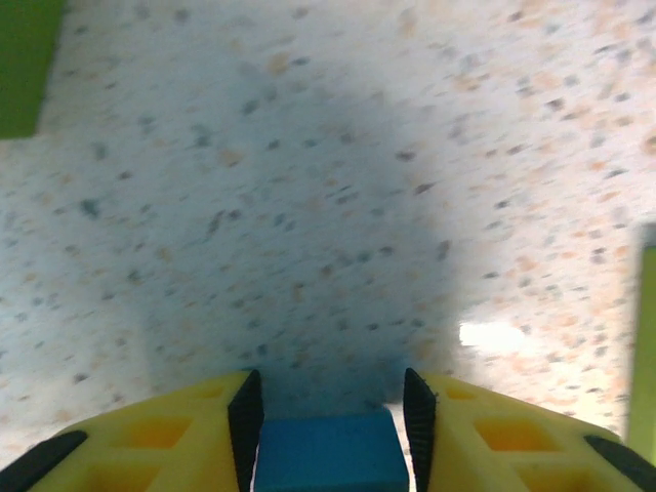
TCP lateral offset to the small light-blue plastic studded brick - 0.1 centimetres to the left.
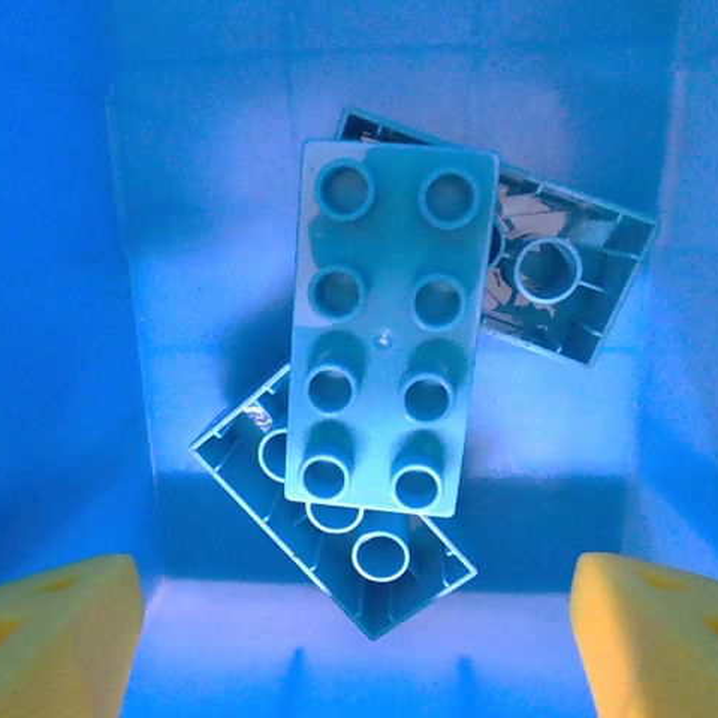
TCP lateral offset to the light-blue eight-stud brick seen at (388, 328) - 0.6 centimetres to the right.
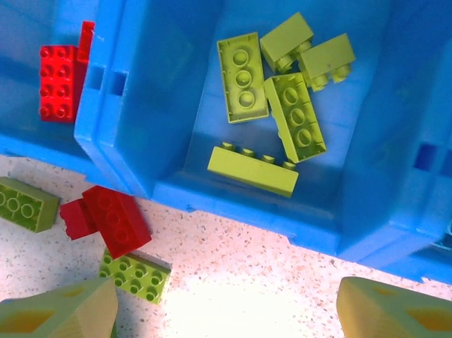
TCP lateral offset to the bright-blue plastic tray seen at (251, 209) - 1.8 centimetres to the right.
